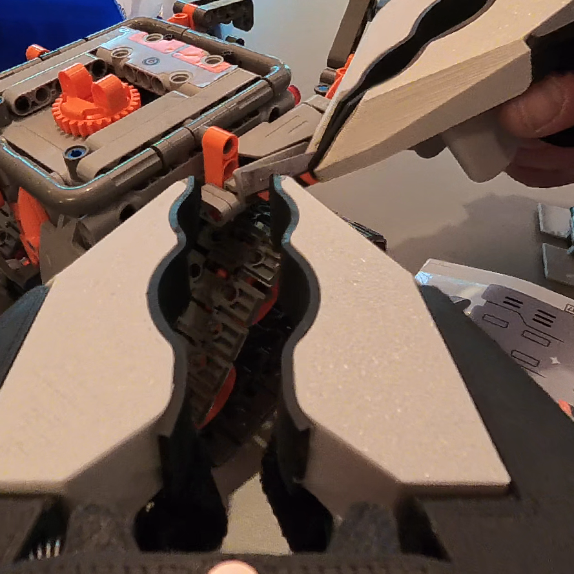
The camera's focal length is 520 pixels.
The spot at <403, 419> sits 7.4 centimetres from the camera.
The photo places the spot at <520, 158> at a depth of 21.0 centimetres.
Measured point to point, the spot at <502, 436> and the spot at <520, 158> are 16.6 centimetres apart.
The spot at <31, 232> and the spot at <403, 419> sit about 12.5 centimetres from each other.
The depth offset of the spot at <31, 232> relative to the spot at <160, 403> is 7.7 centimetres.
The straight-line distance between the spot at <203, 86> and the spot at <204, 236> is 5.0 centimetres.
